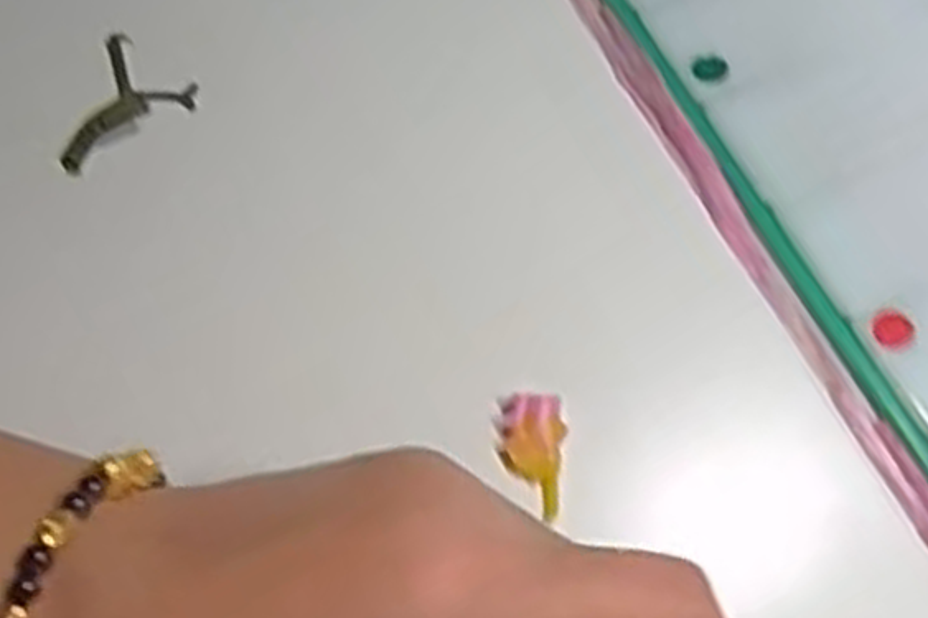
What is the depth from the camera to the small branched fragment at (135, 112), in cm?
38.1
